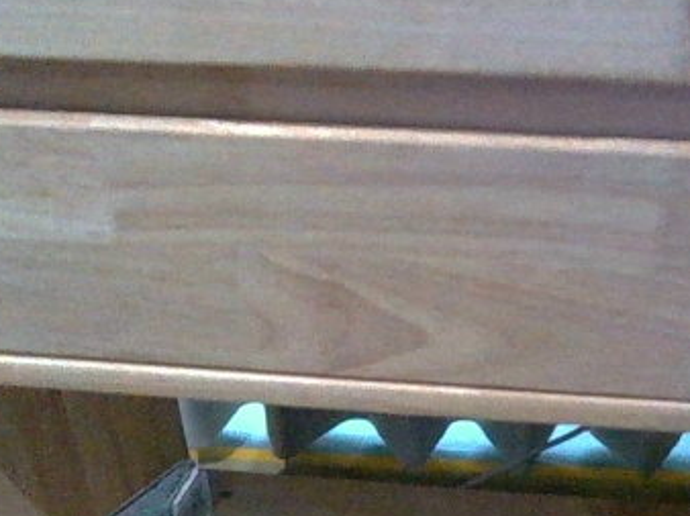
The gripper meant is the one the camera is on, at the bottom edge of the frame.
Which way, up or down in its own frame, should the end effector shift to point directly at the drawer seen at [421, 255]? Move the gripper down.
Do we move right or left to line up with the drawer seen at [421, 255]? I'm going with left.
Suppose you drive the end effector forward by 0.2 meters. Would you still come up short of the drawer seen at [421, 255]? Yes
